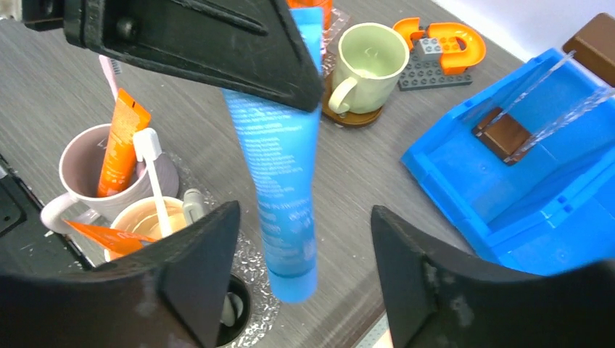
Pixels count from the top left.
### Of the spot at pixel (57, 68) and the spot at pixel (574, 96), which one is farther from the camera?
I'd go with the spot at pixel (57, 68).

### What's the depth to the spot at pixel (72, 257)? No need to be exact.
It's 37 cm away.

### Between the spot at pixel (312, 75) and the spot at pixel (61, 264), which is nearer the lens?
The spot at pixel (312, 75) is in front.

